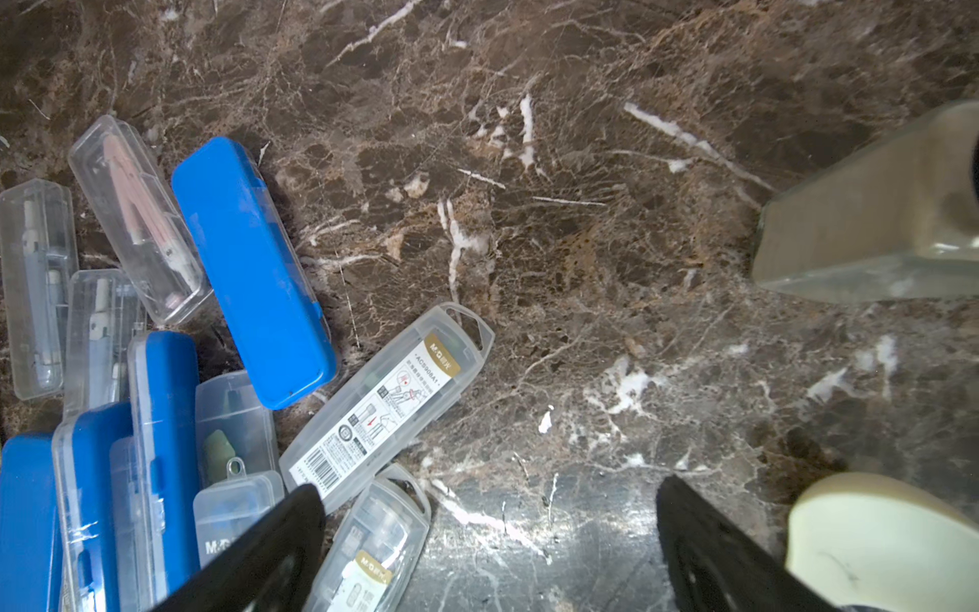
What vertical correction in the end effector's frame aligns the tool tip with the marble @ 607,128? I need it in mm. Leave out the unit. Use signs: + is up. 84
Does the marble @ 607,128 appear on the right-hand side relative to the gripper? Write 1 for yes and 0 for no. 1
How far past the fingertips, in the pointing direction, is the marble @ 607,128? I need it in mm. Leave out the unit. 145
